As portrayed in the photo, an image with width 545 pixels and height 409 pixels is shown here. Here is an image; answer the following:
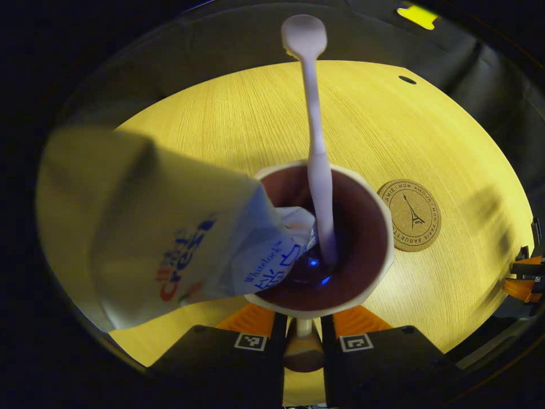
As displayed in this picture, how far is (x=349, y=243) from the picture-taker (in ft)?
0.327

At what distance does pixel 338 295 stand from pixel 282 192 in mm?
70

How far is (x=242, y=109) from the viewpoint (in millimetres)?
251

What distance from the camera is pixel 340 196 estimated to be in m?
0.096

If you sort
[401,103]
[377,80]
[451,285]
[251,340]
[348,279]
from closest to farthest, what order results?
1. [251,340]
2. [348,279]
3. [451,285]
4. [401,103]
5. [377,80]

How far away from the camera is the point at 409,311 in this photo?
0.115m

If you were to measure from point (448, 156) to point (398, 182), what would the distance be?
14.2cm

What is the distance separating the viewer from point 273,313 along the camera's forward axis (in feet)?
0.295

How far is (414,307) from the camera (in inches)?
4.55

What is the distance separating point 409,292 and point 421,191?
135 mm

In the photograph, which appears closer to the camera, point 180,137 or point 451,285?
point 451,285

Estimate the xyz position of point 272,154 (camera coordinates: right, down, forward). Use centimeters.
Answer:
(-0.1, -6.7, 20.6)

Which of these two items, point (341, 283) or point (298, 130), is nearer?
point (341, 283)

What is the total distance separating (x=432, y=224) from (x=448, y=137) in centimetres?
21.2

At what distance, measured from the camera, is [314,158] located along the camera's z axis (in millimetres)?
82

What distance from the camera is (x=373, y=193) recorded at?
0.078 meters

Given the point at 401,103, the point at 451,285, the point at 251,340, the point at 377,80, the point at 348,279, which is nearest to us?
the point at 251,340

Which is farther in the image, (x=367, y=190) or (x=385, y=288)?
(x=385, y=288)

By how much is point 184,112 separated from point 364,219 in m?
0.356

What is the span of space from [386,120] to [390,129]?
0.025 m

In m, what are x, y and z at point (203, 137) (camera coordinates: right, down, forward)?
(-0.104, -0.107, 0.234)

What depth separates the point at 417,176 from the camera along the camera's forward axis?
17.1cm

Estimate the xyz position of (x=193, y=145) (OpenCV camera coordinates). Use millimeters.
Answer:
(-116, -94, 231)
